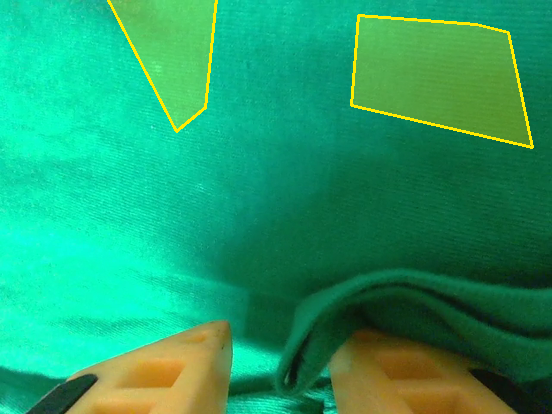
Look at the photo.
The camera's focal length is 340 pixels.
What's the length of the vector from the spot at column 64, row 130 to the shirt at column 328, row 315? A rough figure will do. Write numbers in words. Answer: eight centimetres
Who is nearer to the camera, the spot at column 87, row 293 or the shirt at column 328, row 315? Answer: the shirt at column 328, row 315
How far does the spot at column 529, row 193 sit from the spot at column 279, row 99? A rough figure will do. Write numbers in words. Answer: five centimetres
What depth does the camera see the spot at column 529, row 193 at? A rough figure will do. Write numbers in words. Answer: six centimetres
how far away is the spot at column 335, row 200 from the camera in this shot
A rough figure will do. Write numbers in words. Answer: seven centimetres
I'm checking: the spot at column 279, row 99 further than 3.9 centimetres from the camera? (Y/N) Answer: Y
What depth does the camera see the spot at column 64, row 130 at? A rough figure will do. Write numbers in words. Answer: nine centimetres
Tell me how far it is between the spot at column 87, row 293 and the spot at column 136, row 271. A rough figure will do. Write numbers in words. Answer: three centimetres
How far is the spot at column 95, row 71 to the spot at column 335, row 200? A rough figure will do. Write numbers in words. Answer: six centimetres
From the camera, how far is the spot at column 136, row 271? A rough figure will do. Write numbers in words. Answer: ten centimetres
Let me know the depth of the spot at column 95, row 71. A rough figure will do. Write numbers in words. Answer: eight centimetres
